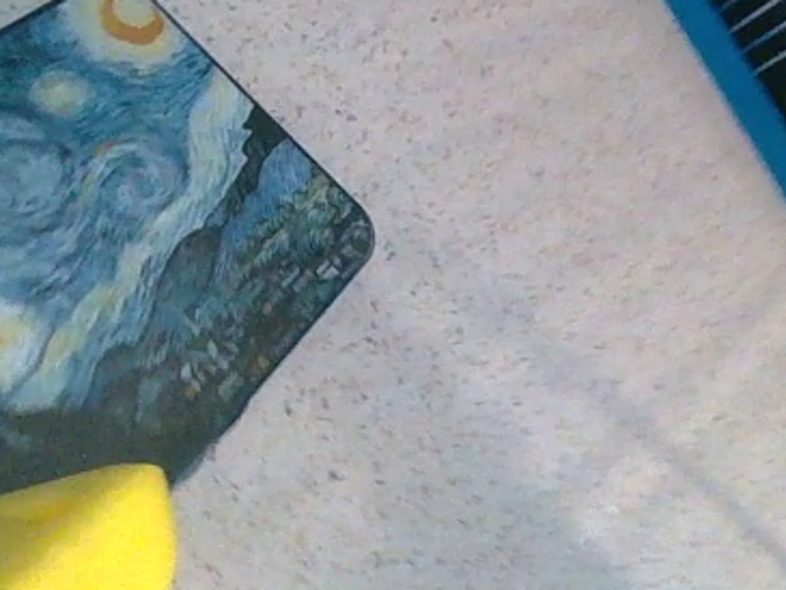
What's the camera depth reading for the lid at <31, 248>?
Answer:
22.9 cm
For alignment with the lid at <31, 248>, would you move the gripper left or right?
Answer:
left
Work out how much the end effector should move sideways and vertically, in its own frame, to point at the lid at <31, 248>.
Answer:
12.8 cm to the left, then 4.2 cm down
